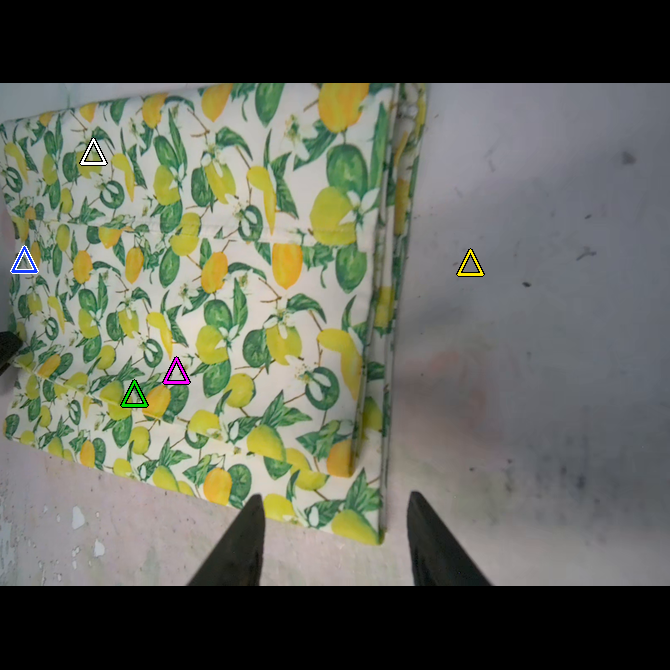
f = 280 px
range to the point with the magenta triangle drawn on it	6.9 in
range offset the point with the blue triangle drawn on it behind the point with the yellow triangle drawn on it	5.2 in
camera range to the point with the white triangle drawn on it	7.8 in
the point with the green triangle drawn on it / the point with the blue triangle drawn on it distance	7.4 in
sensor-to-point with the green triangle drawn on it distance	7.2 in
